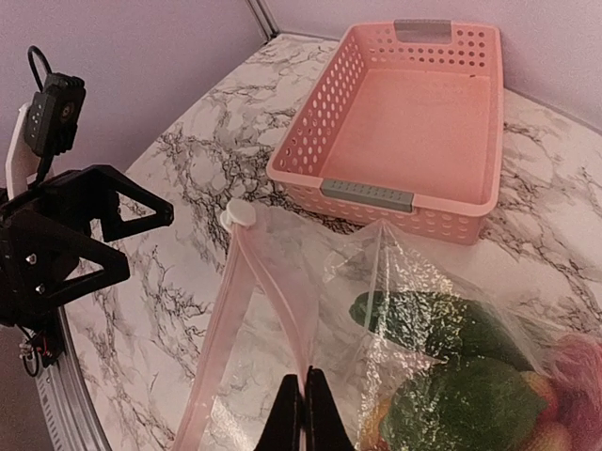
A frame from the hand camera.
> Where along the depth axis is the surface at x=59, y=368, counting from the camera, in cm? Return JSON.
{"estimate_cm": 39.8}
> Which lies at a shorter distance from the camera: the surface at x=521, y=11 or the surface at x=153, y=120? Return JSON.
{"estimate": "surface at x=521, y=11"}
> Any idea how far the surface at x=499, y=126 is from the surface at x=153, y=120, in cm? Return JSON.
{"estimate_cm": 65.9}
